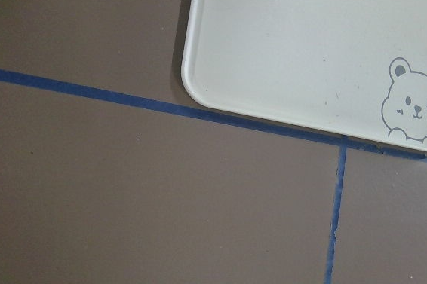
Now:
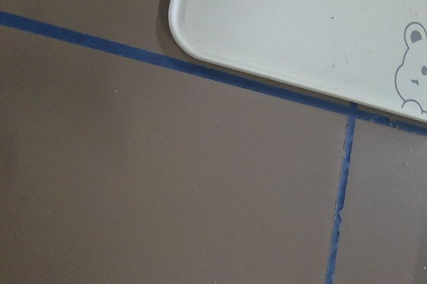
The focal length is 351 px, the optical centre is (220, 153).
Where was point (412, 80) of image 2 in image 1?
[397, 111]
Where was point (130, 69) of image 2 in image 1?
[149, 119]
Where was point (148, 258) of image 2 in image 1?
[169, 281]
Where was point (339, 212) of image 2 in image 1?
[334, 232]
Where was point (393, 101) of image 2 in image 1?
[380, 130]
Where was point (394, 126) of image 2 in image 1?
[381, 152]
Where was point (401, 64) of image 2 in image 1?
[387, 96]
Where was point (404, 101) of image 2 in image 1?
[390, 129]
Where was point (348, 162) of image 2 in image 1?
[340, 187]
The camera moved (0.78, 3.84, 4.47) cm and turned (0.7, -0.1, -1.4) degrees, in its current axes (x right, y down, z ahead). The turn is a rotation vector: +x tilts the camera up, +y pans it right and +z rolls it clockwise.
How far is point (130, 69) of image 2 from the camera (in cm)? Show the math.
Match in image 1: (149, 119)
Lens distortion: small
With the camera's turn undone = (149, 119) rotated by (-0.7, 0.1, 1.4) degrees = (151, 122)
Shift in y = 122 - 69 = 53 px
Pixels from centre = 122 - 153 = -31 px
Depth = (focal length · move down - pixels from centre · move ahead) / shift = (351 · 3.84 - (-31) · 4.47) / 53 = (1347.84 - (-138.57)) / 53 = 1486.41 / 53 = 28.0 cm
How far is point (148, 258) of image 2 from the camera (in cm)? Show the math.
Match in image 1: (169, 281)
Lens distortion: small
With the camera's turn undone = (169, 281) rotated by (-0.7, 0.1, 1.4) degrees = (166, 285)
Shift in y = 285 - 258 = 27 px
Pixels from centre = 285 - 153 = 132 px
Depth = (focal length · move down - pixels from centre · move ahead) / shift = (351 · 3.84 - 132 · 4.47) / 27 = (1347.84 - 590.04) / 27 = 757.8 / 27 = 28.1 cm
